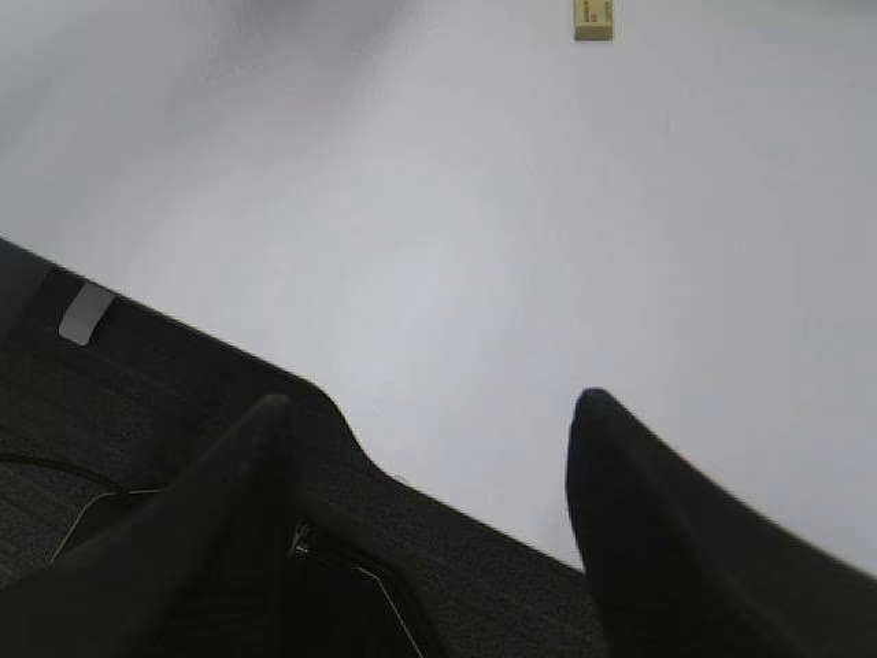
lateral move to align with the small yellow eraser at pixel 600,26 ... Right: 10.2cm.
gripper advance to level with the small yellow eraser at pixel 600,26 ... 32.1cm.
